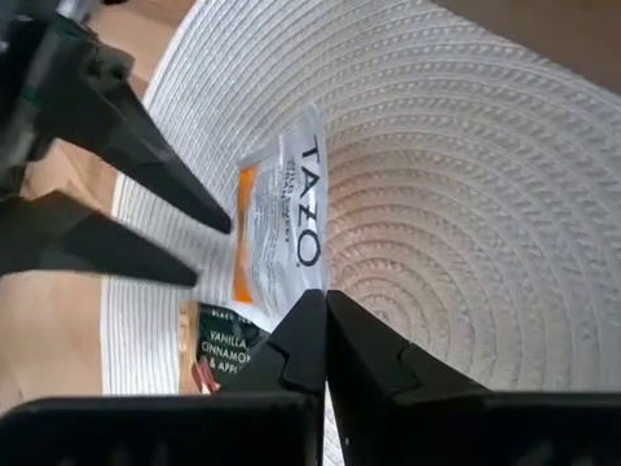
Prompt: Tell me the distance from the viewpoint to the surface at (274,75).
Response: approximately 0.17 meters

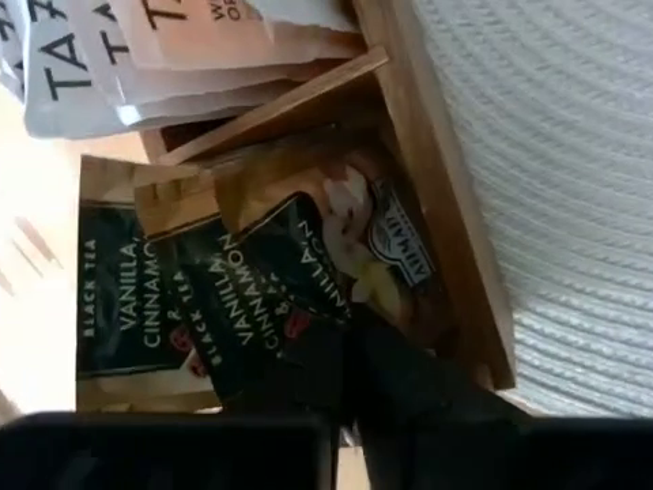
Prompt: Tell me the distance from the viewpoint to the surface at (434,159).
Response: approximately 0.11 meters

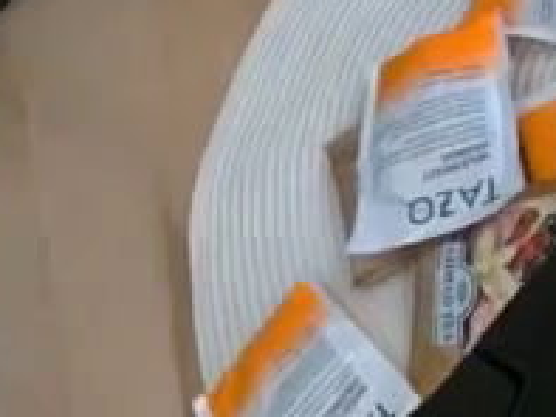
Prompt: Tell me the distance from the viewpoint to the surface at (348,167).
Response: approximately 0.35 meters

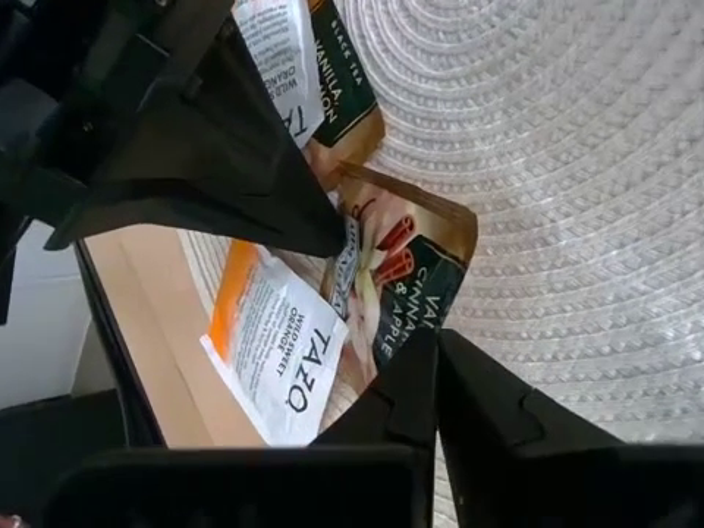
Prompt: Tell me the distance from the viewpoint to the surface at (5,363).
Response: approximately 2.57 meters

